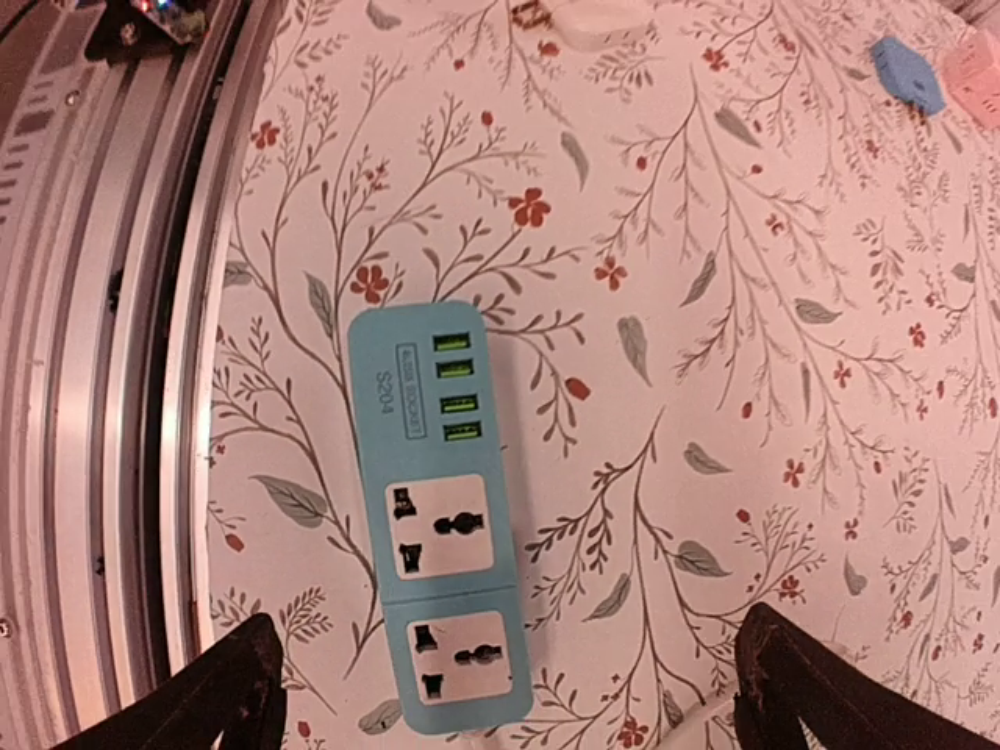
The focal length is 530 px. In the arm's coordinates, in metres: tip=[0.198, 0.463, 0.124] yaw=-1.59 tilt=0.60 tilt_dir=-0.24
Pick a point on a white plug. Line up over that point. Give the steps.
White plug: at (588, 24)
Where the gripper would land: (471, 562)
Error right in the image ≈ 0.063 m
Error up in the image ≈ 0.250 m
Image right, in the arm's axes = (cos(yaw), sin(yaw)) = (cos(-1.59), sin(-1.59)) = (-0.019, -1.000)
Image up, in the arm's axes = (-sin(yaw), cos(yaw)) = (1.000, -0.019)
Move = error right × image right + error up × image up = 0.063 × (-0.019, -1.000) + 0.250 × (1.000, -0.019) = (0.249, -0.068) m
New position = tip + move = (0.198, 0.463) + (0.249, -0.068) = (0.447, 0.395) m
Distance to move = √(0.249² + (-0.068)²) = 0.258 m
Lined up already (within 0.02 m)? 0.258 ≥ 0.02, so no
